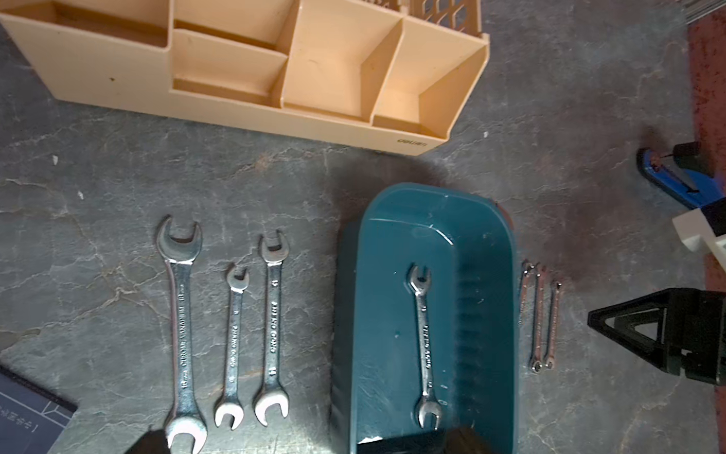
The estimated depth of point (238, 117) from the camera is 27.3 centimeters.
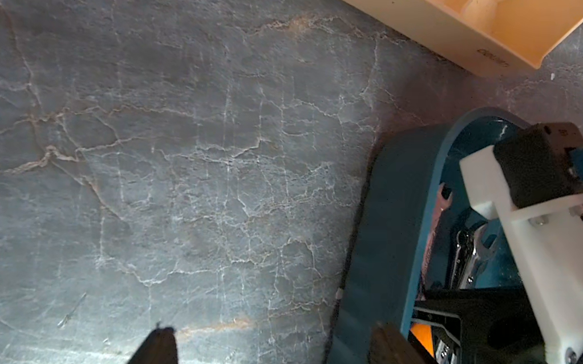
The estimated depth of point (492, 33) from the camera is 30.5 centimeters.
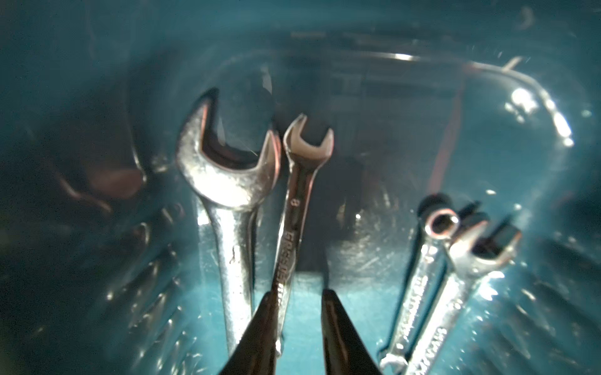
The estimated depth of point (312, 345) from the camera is 11.6 centimeters.
